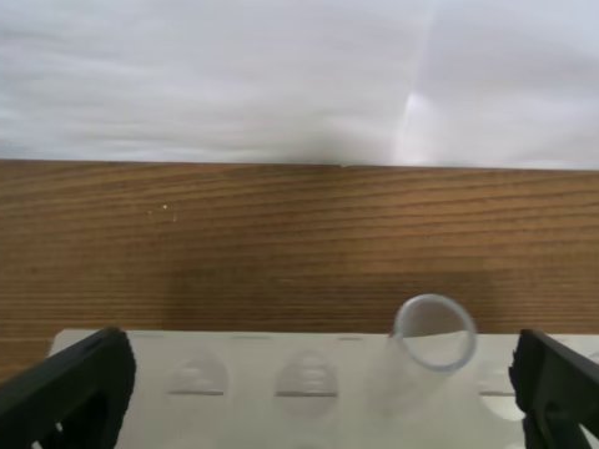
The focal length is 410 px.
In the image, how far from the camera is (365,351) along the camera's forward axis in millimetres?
123

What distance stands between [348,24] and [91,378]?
0.181 meters

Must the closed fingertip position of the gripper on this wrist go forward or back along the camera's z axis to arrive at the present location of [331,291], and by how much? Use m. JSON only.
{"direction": "forward", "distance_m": 0.134}

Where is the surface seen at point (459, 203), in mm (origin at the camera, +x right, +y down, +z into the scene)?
(105, -13, 261)

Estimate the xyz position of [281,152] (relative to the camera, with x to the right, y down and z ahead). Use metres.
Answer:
(-0.012, -0.048, 0.275)

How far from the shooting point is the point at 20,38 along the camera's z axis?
0.703ft

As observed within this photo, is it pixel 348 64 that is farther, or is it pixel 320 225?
pixel 320 225

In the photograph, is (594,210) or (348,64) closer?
(348,64)

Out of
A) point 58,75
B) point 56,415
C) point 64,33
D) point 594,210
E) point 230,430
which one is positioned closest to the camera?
point 56,415

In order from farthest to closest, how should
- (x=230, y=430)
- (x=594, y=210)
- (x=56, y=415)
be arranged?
1. (x=594, y=210)
2. (x=230, y=430)
3. (x=56, y=415)

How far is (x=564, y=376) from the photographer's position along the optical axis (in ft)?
0.241

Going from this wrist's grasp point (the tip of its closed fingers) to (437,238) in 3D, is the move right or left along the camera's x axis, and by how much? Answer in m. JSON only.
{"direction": "right", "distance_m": 0.079}

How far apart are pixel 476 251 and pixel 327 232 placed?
0.091 m

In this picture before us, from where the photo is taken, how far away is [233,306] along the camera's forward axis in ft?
0.749

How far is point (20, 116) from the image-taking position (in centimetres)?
26.4

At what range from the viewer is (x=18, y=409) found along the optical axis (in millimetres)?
66

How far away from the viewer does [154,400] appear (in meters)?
0.118

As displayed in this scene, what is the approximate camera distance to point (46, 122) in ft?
0.874

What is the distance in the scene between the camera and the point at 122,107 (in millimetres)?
251

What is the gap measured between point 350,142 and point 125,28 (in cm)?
13.9

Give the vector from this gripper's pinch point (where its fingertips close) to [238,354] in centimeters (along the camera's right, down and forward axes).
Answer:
(-2.4, 0.9, 2.7)

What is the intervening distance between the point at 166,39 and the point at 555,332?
257 millimetres

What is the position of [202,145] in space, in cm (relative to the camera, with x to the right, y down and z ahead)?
(-6.3, -5.2, 27.4)

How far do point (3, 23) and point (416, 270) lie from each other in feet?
0.819

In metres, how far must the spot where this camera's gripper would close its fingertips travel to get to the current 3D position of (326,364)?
0.028

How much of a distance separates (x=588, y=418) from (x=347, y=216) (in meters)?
0.197

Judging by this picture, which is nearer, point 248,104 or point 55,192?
point 248,104
